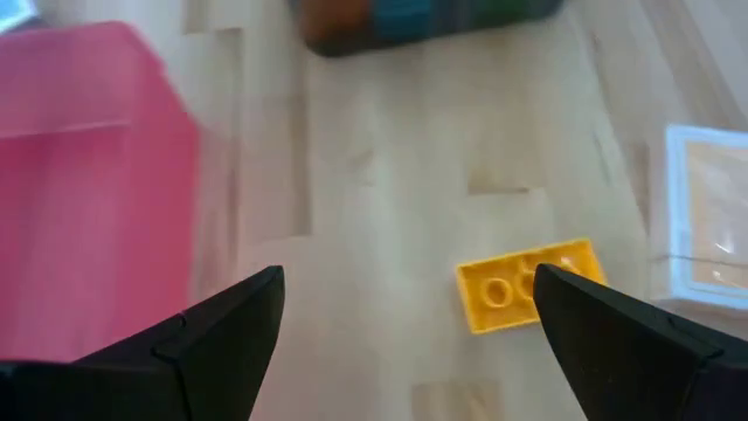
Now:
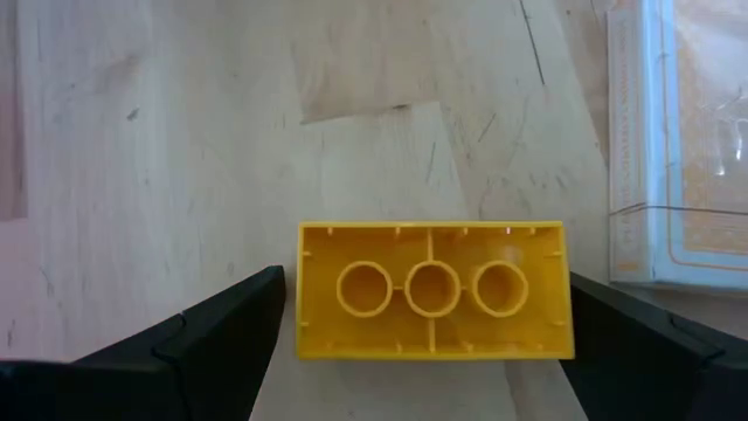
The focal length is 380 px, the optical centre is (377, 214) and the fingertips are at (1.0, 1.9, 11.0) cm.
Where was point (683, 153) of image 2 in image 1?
[692, 229]
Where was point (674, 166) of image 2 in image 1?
[687, 236]
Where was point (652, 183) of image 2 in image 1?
[673, 242]
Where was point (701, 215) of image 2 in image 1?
[704, 263]
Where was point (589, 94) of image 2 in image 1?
[636, 191]
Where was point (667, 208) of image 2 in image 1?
[682, 257]
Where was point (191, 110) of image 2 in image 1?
[403, 183]
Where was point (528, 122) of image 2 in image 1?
[599, 205]
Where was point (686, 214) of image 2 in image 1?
[694, 262]
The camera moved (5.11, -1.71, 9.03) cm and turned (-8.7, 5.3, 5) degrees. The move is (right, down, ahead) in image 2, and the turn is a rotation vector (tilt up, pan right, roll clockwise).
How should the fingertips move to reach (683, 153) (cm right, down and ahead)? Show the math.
Same point in image 1: (692, 229)
Lens distortion: too large to triangulate
Estimated depth ~ 9.6 cm
Right of the camera ~ 7.9 cm
Down from the camera ~ -1.6 cm
From the fingertips = (right, down, depth) - fingertips = (7.9, -1.6, 9.6) - (1.0, 1.9, 11.0) = (6.9, -3.5, -1.4) cm
If I closed now, would that point be between the fingertips? no
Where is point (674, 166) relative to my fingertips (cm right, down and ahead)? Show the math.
Same point in image 1: (687, 236)
Lens distortion: small
With the camera's turn undone = (687, 236) rotated by (8.7, -5.3, -5) degrees = (633, 155)
Shift in x = 633 - 674 = -41 px
Pixels from centre = 633 - 377 = 256 px
Depth = (focal length * move right - pixels from centre * move ahead) / shift = (380 * 5.11 - 256 * 9.03) / (-41) = (1941.8 - 2311.68) / (-41) = -369.88 / (-41) = 9.0 cm
Right of the camera ~ 7.2 cm
Down from the camera ~ -1.1 cm
From the fingertips = (right, down, depth) - fingertips = (7.2, -1.1, 9.0) - (1.0, 1.9, 11.0) = (6.2, -3.0, -2.0) cm
If I closed now, would that point be between the fingertips? no
